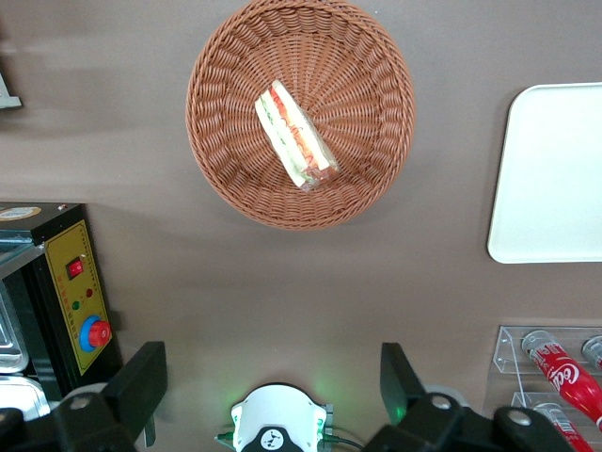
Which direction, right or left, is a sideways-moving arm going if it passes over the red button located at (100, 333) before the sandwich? right
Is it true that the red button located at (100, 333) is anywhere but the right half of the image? yes
